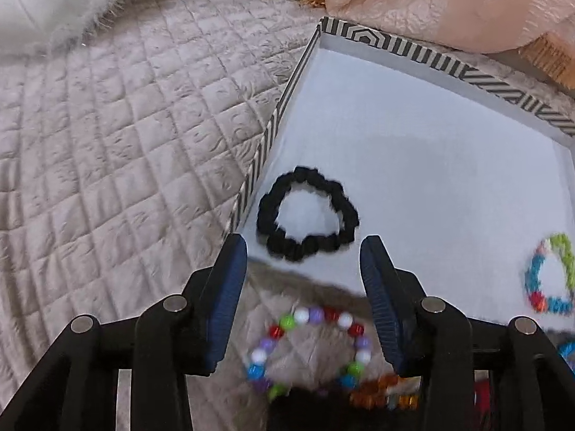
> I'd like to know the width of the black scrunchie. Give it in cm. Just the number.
6.0
